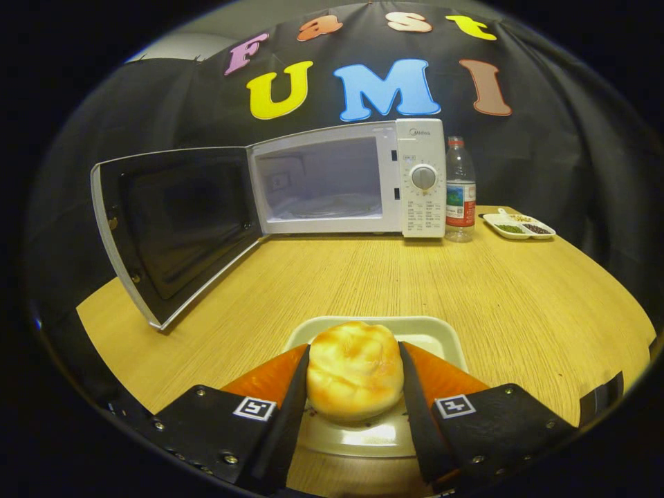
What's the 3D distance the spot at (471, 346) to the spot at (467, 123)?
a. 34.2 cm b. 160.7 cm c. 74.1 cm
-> c. 74.1 cm
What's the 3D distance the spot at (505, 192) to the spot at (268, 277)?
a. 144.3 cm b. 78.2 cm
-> b. 78.2 cm
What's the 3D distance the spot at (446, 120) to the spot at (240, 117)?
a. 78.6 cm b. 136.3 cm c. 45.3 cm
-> a. 78.6 cm
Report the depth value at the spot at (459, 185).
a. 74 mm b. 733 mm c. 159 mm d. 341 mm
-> d. 341 mm
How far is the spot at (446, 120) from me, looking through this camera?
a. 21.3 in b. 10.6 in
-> a. 21.3 in
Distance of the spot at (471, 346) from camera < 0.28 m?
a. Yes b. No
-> a. Yes
